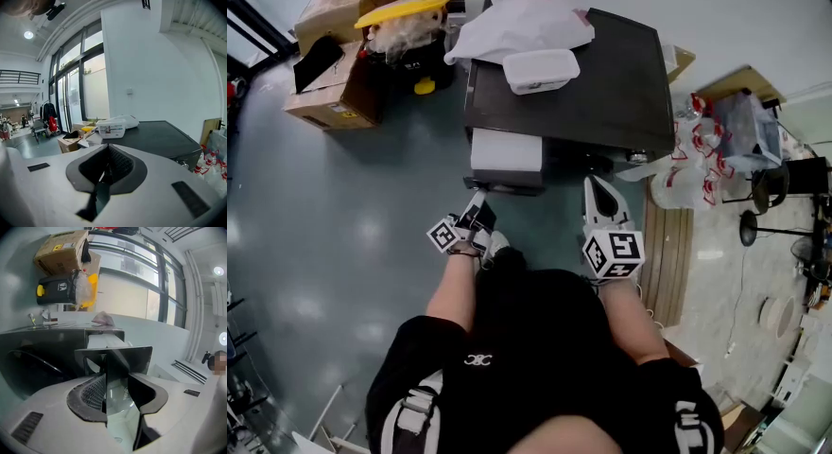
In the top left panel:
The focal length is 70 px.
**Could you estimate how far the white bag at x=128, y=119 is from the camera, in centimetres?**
50.4 centimetres

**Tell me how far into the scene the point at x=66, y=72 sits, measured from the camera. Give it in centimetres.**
188.6 centimetres

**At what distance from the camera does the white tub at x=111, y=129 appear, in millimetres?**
356 millimetres

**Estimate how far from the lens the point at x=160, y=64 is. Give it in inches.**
30.4 inches

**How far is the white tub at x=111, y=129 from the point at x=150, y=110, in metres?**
0.851 metres

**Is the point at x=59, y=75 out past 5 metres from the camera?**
no

